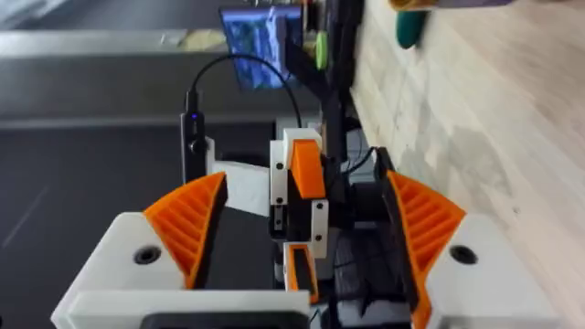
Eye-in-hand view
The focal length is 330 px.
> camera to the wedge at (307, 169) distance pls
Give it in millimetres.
290 millimetres
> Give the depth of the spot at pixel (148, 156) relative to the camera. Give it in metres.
3.269 metres
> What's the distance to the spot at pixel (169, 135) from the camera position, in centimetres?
349.2 centimetres
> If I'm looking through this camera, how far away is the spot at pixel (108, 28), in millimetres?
2952 millimetres
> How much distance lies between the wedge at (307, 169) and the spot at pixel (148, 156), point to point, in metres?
3.317 metres
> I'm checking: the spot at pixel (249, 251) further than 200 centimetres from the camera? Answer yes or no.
yes
